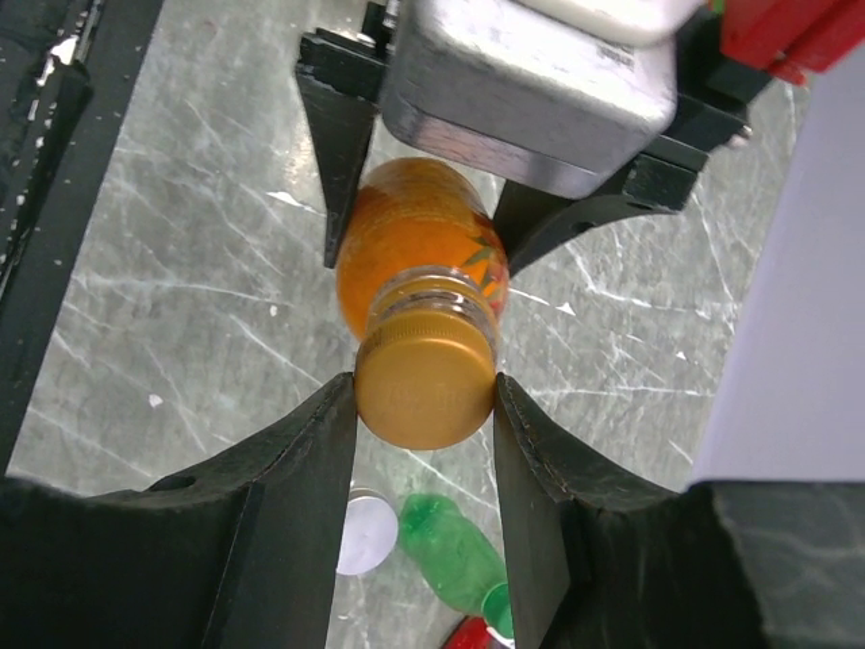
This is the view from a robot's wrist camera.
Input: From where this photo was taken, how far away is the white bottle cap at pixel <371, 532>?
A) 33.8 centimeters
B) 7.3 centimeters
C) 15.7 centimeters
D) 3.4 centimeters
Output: A
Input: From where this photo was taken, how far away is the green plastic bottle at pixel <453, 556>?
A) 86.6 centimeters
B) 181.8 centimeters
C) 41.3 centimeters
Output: C
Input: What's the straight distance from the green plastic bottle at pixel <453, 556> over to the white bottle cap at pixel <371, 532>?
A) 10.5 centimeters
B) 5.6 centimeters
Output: A
